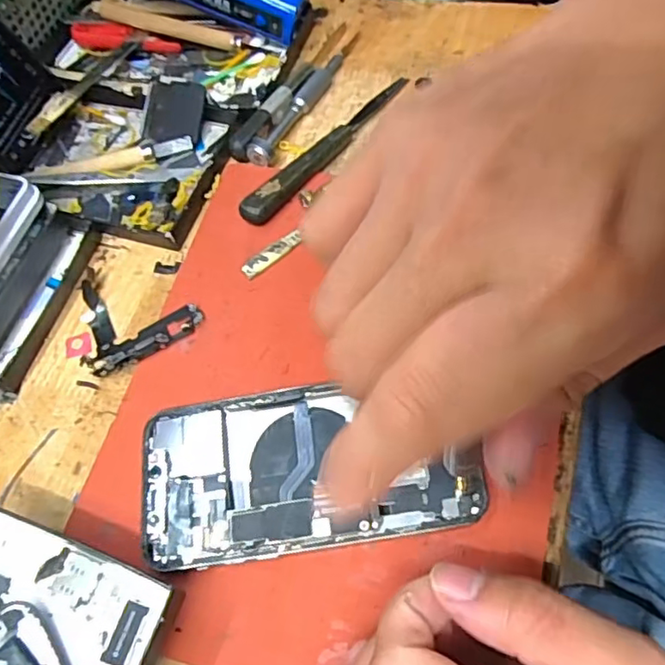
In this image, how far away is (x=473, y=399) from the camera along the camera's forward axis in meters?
0.122

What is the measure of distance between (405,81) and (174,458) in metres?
0.270

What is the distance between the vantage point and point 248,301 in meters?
0.313

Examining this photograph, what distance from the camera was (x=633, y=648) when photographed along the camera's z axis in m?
0.175

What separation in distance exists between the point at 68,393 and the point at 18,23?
0.260m

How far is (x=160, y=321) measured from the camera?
312 millimetres

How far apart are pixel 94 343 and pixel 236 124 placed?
16.1 centimetres

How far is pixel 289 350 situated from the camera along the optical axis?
29.7 cm

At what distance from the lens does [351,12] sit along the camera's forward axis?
41.5 centimetres

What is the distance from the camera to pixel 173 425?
275 mm

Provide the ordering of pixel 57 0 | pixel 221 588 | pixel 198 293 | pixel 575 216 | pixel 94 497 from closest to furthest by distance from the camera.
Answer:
pixel 575 216, pixel 221 588, pixel 94 497, pixel 198 293, pixel 57 0

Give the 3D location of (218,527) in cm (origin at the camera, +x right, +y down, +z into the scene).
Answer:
(-4.8, 8.3, 25.3)

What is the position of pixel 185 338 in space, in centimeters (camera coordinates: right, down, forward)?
(-7.5, 0.3, 30.5)

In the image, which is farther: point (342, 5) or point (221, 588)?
point (342, 5)

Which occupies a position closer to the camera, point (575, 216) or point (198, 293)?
point (575, 216)

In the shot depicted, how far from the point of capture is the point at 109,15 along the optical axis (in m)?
0.411

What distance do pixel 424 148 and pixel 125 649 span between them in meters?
0.203

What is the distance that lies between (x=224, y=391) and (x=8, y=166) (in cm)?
21.0

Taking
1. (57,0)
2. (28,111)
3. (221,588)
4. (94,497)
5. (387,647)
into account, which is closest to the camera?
(387,647)

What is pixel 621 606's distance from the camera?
1.222ft

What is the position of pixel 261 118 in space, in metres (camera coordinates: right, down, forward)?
(-0.043, -0.130, 0.361)

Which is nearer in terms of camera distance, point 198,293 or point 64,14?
point 198,293

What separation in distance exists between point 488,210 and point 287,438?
17.3 centimetres
